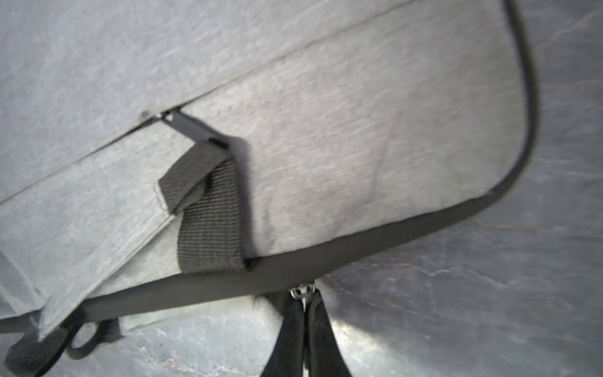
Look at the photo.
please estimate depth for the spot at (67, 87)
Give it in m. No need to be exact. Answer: 0.12m
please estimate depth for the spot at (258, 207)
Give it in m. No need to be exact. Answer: 0.09m
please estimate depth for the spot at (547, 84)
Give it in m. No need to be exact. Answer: 0.08m
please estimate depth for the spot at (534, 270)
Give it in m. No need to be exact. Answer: 0.09m
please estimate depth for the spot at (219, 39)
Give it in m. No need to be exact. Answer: 0.09m
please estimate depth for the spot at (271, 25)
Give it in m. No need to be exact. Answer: 0.08m
